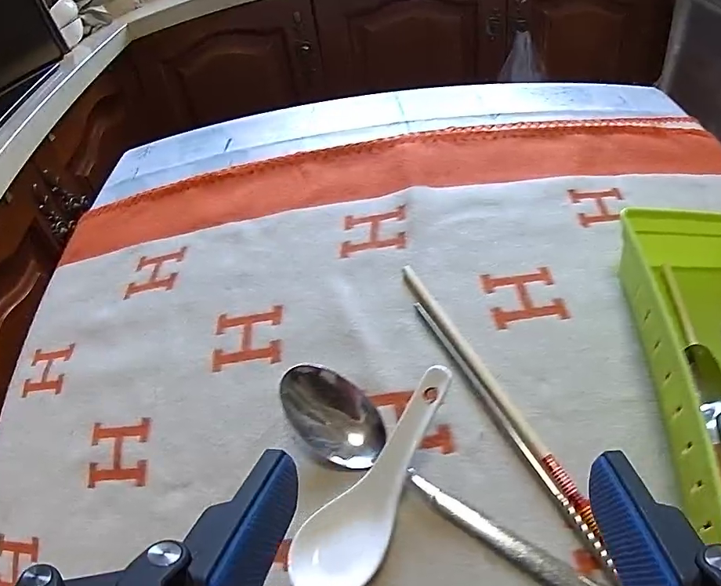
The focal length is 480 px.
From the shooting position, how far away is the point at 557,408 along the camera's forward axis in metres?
0.233

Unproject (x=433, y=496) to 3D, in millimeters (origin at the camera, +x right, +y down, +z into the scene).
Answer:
(33, 96, 213)

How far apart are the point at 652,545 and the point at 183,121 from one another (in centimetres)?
102.0

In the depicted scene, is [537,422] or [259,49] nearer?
[537,422]

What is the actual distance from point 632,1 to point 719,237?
0.825 m

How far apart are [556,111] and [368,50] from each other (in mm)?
521

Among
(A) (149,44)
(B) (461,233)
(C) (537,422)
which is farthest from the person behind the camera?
(A) (149,44)

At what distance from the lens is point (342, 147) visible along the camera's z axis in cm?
42.8

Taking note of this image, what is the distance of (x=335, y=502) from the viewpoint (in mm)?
213

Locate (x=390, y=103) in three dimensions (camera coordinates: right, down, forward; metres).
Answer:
(0.027, -0.204, 0.493)

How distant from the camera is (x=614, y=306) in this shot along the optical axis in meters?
0.271

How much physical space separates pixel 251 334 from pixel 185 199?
19.0cm

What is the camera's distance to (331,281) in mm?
321

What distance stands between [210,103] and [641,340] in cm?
89.3

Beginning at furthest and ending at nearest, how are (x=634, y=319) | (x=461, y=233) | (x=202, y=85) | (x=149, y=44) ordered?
(x=202, y=85)
(x=149, y=44)
(x=461, y=233)
(x=634, y=319)

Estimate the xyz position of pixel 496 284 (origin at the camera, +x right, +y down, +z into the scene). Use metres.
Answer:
(0.085, -0.006, 0.297)

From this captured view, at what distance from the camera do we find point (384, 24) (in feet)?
2.674

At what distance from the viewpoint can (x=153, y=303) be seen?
33.8 centimetres

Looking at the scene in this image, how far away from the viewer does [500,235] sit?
12.85 inches

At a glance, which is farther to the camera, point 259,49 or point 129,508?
point 259,49

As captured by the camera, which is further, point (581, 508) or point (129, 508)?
point (129, 508)

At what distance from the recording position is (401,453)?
0.719ft

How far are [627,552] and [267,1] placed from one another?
3.025 feet
